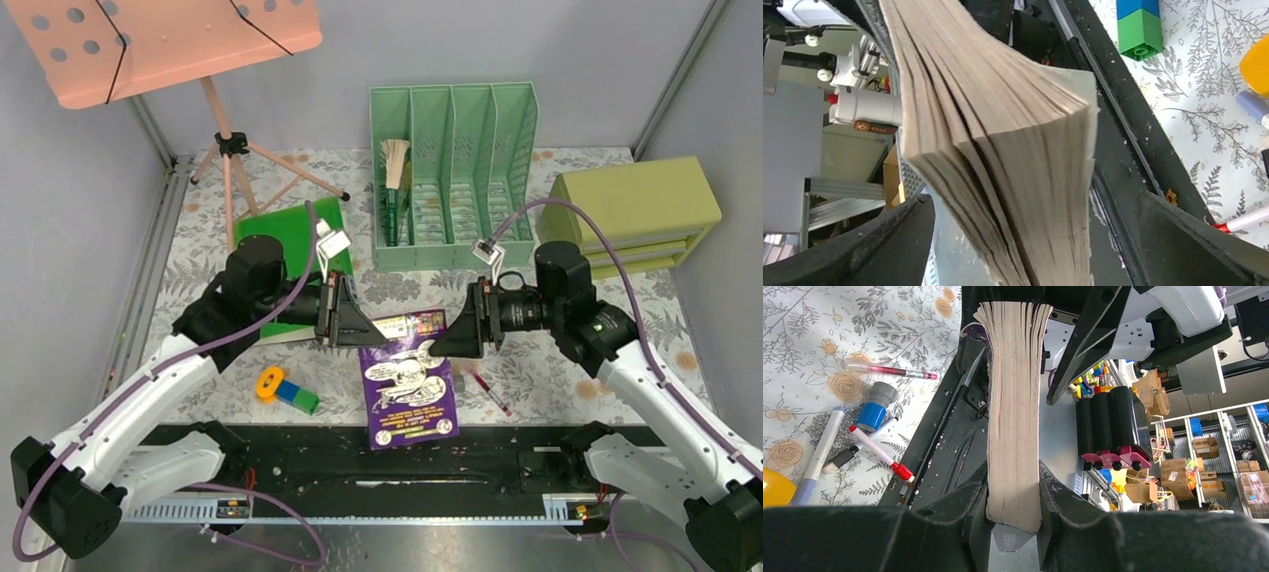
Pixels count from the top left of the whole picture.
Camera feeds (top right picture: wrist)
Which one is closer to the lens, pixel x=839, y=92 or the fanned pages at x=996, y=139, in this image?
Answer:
The fanned pages at x=996, y=139, it seems.
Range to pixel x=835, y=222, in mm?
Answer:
Approximately 2521 mm.
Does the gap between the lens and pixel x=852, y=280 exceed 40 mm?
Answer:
Yes
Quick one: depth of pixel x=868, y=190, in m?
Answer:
2.63 m.
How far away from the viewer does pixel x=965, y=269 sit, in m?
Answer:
Pixel x=965, y=269 sits about 0.65 m away.
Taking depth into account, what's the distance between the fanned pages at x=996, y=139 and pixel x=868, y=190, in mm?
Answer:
About 2721 mm.
